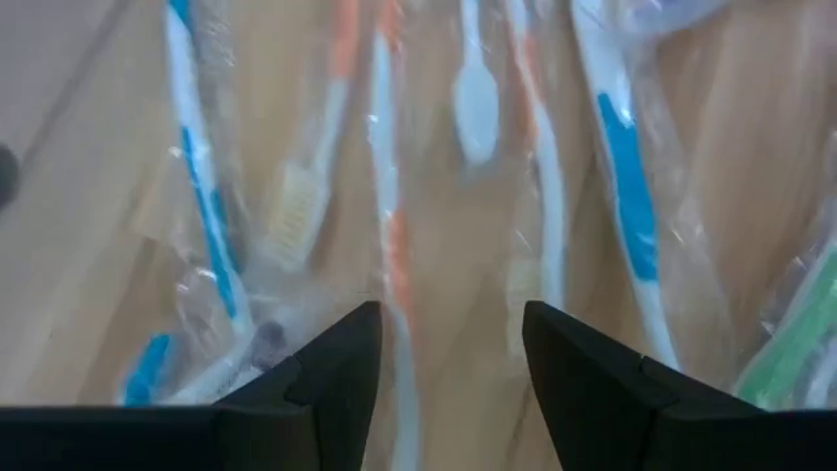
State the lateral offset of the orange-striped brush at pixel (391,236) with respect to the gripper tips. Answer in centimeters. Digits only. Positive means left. 2.0
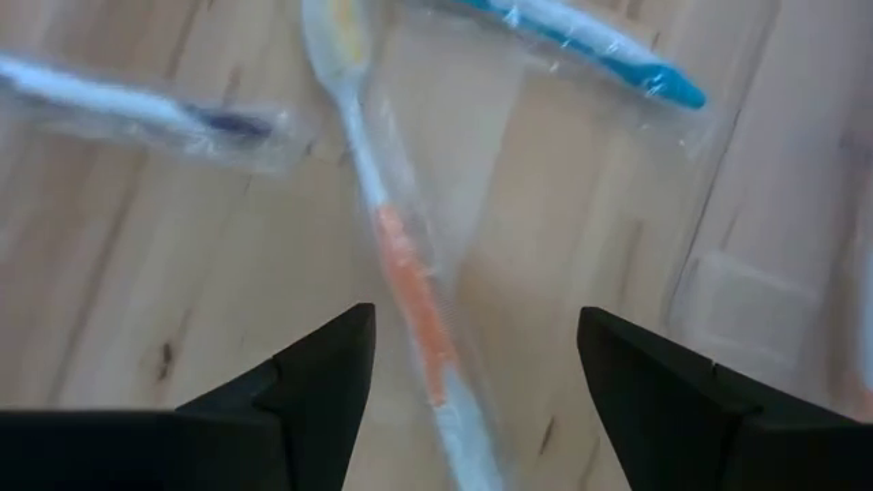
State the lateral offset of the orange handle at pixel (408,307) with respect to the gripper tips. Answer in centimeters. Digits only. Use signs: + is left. 1.9
